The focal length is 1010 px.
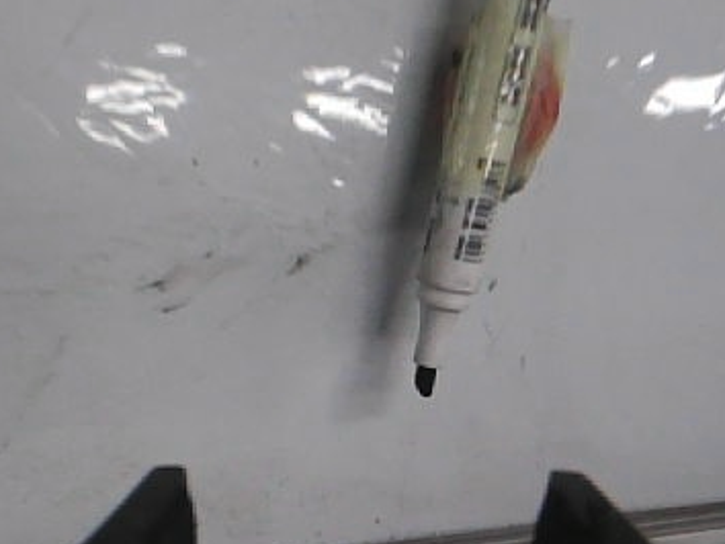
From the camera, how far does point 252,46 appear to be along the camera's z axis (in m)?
0.22

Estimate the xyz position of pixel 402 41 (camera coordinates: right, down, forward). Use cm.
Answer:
(0.9, -5.2, 22.8)

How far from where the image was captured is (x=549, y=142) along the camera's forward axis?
24.5cm

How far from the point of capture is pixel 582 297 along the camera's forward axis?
259 mm

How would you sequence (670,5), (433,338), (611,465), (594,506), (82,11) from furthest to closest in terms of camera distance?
(611,465) → (670,5) → (433,338) → (82,11) → (594,506)

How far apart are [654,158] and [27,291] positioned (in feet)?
0.51

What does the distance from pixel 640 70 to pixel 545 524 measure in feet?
0.53

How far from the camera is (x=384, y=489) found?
25.1cm

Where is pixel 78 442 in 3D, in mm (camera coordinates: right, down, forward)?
(-62, 37, 223)

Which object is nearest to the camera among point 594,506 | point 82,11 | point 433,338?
point 594,506

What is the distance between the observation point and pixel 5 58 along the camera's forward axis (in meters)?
0.20

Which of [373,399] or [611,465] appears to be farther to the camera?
[611,465]

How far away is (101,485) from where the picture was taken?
8.91 inches

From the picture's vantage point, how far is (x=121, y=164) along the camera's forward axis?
0.701 ft

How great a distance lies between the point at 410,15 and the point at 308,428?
0.10 metres

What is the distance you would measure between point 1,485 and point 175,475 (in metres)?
0.12

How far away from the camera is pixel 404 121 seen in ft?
0.76

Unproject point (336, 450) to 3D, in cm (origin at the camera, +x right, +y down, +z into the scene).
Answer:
(-0.6, 4.3, 24.4)

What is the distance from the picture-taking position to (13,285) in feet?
0.69

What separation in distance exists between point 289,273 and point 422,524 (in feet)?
0.25

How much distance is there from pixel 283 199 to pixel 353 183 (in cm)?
1.7

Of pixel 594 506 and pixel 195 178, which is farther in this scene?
pixel 195 178

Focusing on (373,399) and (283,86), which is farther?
(373,399)
